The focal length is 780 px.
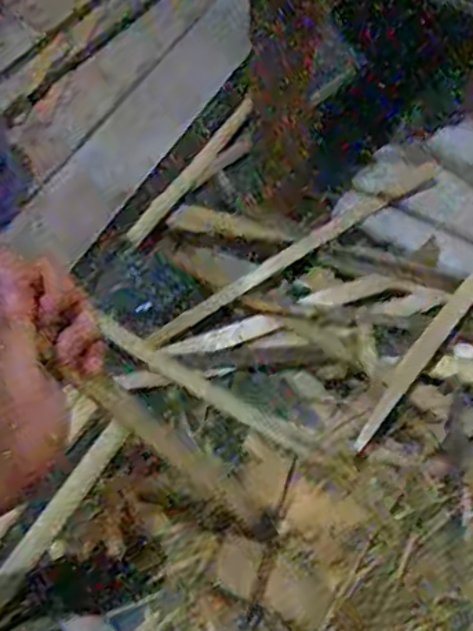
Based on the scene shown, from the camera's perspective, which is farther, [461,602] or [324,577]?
[324,577]

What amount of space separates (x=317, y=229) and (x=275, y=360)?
142mm

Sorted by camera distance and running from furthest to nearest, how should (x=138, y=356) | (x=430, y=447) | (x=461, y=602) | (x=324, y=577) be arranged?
(x=138, y=356) > (x=430, y=447) > (x=324, y=577) > (x=461, y=602)

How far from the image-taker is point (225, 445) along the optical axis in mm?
689

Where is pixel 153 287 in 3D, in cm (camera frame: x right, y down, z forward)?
(-8.0, -2.7, 75.8)

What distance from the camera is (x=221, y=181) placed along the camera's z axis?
0.801m

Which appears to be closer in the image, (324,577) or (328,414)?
(324,577)

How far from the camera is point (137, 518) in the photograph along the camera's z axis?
2.171ft

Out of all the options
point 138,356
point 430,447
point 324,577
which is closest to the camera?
point 324,577

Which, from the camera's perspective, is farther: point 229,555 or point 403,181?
point 403,181

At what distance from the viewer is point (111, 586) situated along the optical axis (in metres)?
0.630

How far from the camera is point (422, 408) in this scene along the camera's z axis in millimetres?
668

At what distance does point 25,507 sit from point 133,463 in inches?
3.84

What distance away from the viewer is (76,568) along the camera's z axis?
2.101 feet

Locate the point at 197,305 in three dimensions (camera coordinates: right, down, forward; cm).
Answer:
(-3.7, -1.0, 75.3)

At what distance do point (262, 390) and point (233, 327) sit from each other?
0.227ft

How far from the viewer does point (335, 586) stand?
0.585m

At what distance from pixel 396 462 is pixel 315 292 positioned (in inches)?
7.35

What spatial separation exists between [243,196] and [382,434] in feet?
0.948

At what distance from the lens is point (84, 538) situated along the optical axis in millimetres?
655

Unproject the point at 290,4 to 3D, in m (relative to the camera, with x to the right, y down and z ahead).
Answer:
(0.050, -0.287, 0.727)

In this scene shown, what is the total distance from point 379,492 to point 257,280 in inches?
9.52

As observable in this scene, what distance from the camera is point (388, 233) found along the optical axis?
29.61 inches
